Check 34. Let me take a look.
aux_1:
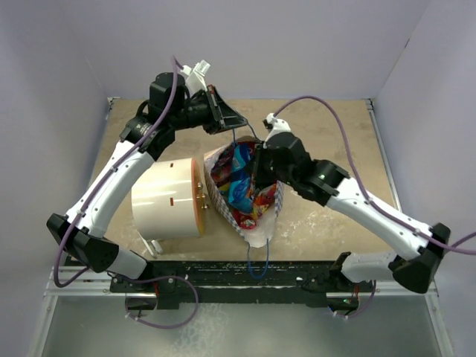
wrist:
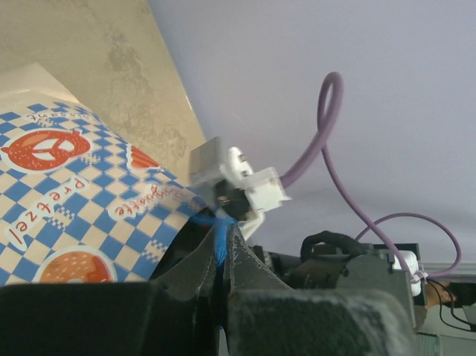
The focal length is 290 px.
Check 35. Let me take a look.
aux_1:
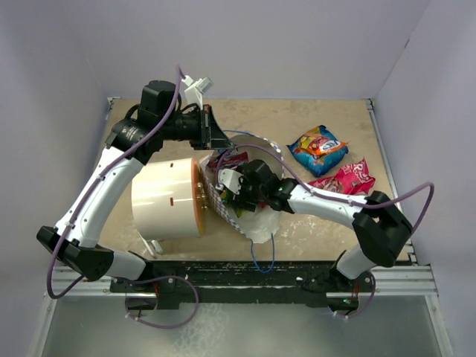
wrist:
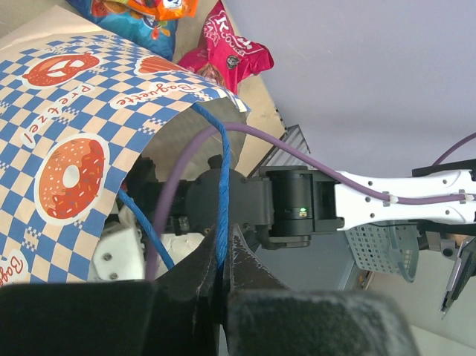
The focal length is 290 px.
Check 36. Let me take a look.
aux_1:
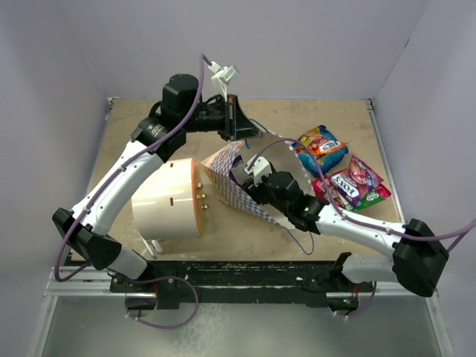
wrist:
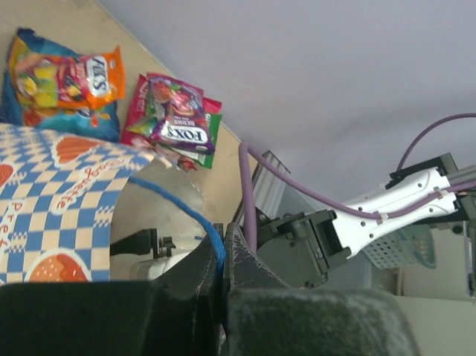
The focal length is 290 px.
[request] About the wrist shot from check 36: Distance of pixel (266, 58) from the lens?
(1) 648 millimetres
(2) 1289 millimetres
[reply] 1
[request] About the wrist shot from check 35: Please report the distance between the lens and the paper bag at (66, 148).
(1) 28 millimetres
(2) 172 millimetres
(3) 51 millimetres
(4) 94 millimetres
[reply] 2
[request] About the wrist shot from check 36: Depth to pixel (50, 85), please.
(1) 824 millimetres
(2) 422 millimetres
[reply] 2
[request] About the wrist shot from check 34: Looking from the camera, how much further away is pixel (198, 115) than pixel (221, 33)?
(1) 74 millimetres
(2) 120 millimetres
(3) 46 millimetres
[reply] 2
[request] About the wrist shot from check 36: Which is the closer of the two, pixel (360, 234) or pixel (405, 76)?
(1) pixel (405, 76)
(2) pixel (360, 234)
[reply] 2
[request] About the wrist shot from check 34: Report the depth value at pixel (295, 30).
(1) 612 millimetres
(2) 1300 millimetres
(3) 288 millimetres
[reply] 1
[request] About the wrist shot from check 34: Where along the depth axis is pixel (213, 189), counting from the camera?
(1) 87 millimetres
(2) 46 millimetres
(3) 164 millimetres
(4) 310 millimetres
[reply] 3
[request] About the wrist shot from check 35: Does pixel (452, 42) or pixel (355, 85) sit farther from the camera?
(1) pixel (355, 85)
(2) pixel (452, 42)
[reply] 1
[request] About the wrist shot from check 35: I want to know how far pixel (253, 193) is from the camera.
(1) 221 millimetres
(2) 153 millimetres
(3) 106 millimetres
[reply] 1
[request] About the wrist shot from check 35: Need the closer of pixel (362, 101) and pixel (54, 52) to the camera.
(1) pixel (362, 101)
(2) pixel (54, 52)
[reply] 2
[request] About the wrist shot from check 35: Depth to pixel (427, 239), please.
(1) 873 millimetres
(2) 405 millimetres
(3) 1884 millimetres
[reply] 1
